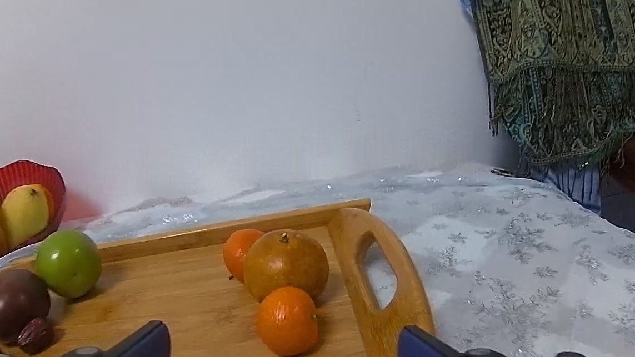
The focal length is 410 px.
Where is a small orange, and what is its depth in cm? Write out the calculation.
Location: (285, 315)
Opposite edges: (281, 287), (291, 356)
Apparent size = √((291 - 281)² + (356 - 287)²) = 70 px
Physical size ≈ 3.8 cm
Distance from the camera = focal length × physical size / apparent size = 410 × 3.8 / 70 = 22.3 cm
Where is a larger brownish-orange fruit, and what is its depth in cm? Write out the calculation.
Location: (285, 257)
Opposite edges: (244, 266), (327, 263)
Apparent size = √((327 - 244)² + (266 - 263)²) = 83 px
Physical size ≈ 5.2 cm
Distance from the camera = focal length × physical size / apparent size = 410 × 5.2 / 83 = 25.7 cm
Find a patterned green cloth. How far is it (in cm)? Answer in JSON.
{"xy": [588, 25], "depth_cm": 47.4}
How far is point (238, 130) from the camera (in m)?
0.645
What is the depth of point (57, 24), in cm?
55.6
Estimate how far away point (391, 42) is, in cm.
59.9
